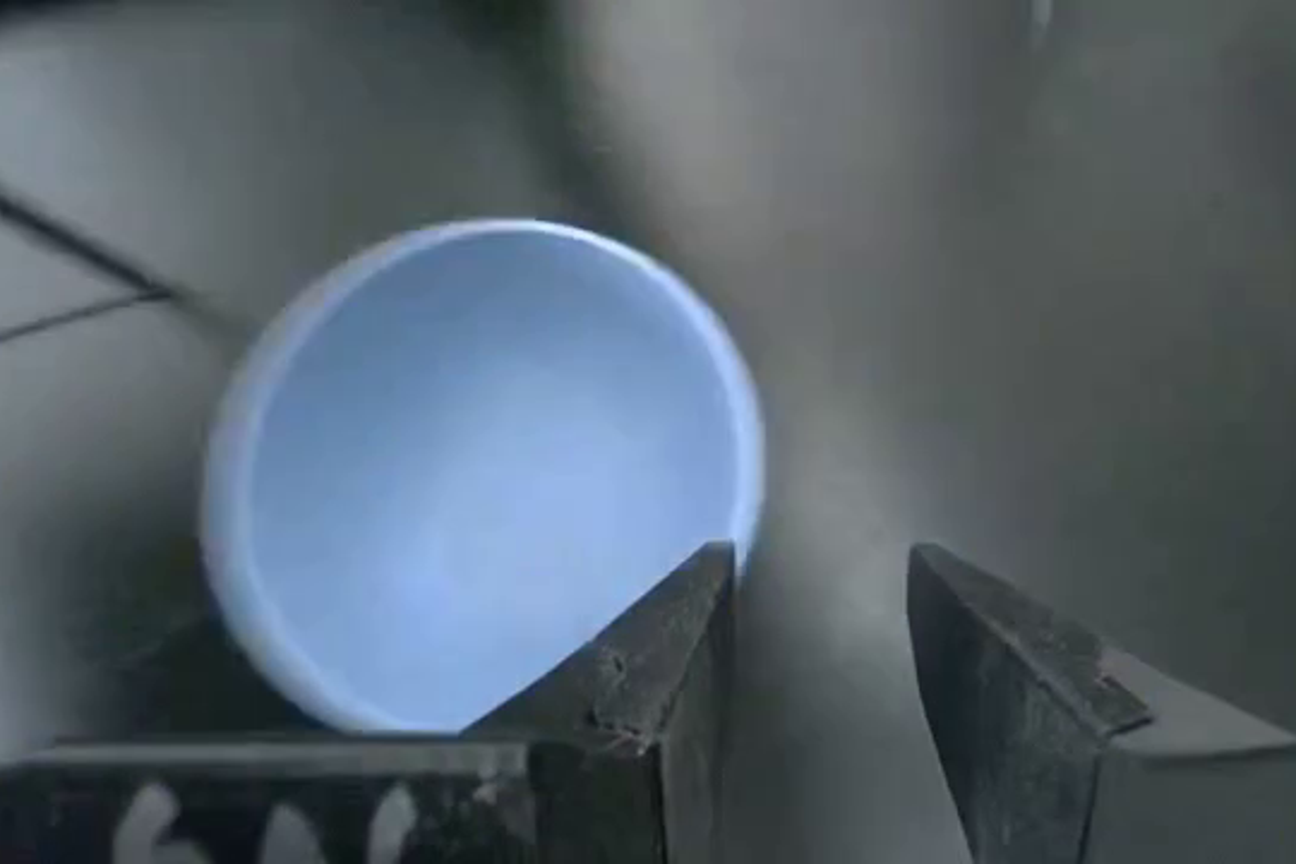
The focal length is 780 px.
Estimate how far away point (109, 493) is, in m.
0.289
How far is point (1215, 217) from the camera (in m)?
0.320
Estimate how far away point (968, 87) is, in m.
0.330
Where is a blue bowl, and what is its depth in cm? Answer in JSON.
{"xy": [478, 469], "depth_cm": 27.8}
